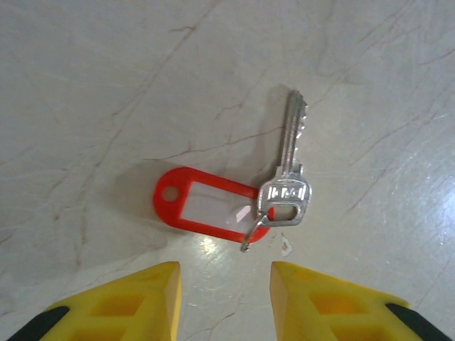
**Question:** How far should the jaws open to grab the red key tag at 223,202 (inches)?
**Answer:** 0.9 in

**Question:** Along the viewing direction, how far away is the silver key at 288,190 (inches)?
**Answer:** 4.5 in

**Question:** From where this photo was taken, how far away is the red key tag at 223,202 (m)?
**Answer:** 0.107 m

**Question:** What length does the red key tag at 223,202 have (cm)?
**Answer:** 4.1 cm

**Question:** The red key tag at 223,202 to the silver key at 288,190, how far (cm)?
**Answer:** 2.7 cm

